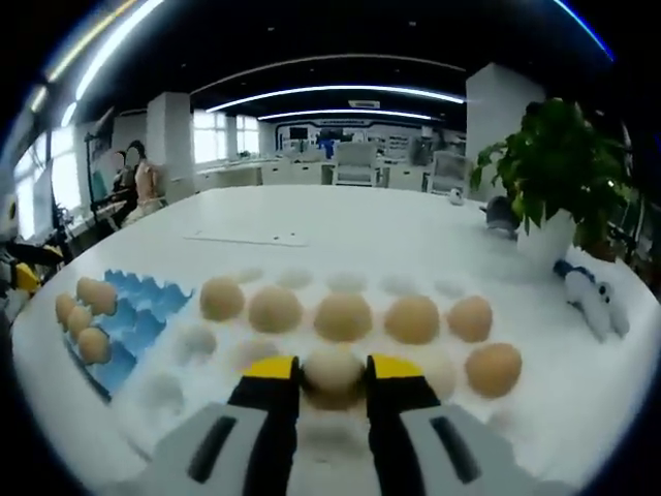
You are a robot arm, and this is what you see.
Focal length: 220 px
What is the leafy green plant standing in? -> A white pot on the table.
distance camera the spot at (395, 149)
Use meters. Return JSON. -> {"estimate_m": 6.023}
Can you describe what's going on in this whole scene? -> A gripper with yellow-and-black fingers is holding an egg over a white tray that has more eggs in it, and a blue tray with a few eggs sits to the left. They are on a big white table with a potted plant on the right. Behind it is an office-like room with chairs, windows and bright strip lights on a dark ceiling.
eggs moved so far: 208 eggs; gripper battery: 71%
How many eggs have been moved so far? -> So far, 208 eggs have been moved.
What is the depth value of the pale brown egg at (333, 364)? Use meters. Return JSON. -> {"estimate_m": 0.105}
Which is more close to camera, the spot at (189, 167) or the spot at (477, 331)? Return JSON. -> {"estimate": "spot at (477, 331)"}
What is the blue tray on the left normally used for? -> It is normally used to hold and protect eggs so they don't roll around or break.
